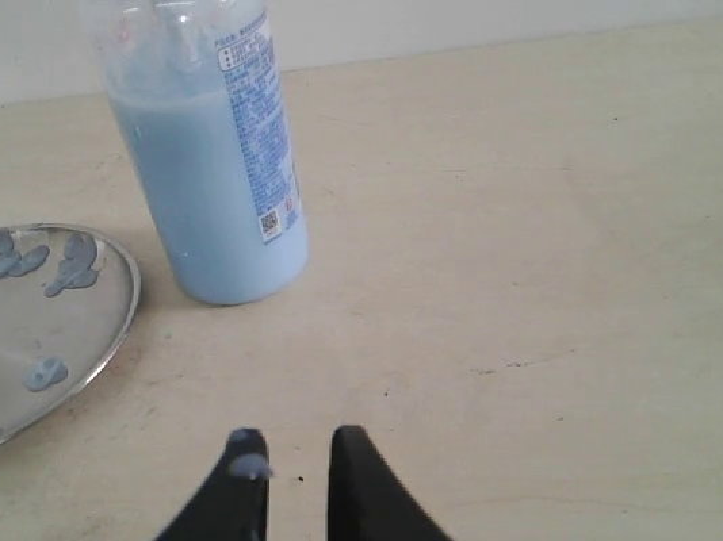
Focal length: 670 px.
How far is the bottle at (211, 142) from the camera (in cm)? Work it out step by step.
Real size ≈ 8.1 cm
Opposite edges: (132, 157), (287, 128)
Size in pixels = sqrt((287 - 132)^2 + (157 - 128)^2) = 158 px
Distance = focal length * real size / size in pixels = 670 * 8.1 / 158 = 34.3 cm
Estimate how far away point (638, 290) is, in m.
0.35
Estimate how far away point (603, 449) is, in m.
0.28
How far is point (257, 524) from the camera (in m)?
0.09
